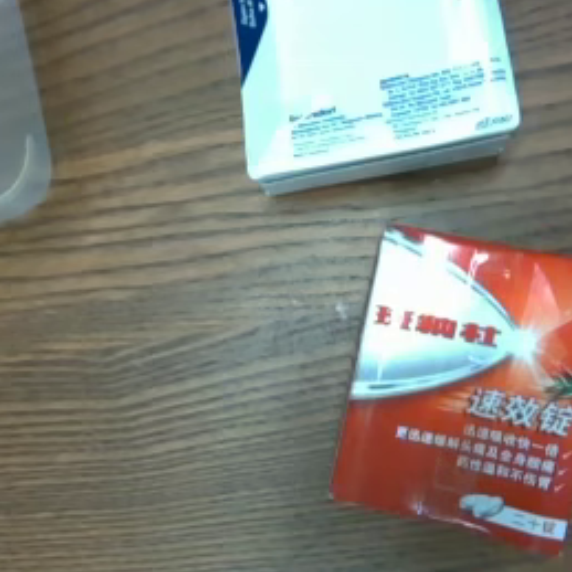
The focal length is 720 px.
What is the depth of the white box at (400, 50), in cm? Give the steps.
Real size ≈ 7.5 cm
Opposite edges: (242, 66), (504, 40)
Size in pixels = sqrt((504 - 242)^2 + (66 - 40)^2) = 263 px
Distance from the camera = focal length * real size / size in pixels = 720 * 7.5 / 263 = 20.5 cm
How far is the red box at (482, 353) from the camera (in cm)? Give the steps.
Real size ≈ 8.3 cm
Opposite edges: (447, 523), (505, 249)
Size in pixels = sqrt((505 - 447)^2 + (523 - 249)^2) = 280 px
Distance from the camera = focal length * real size / size in pixels = 720 * 8.3 / 280 = 21.3 cm
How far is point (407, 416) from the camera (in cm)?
21.5
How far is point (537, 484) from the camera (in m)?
0.206
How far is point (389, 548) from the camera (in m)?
0.249
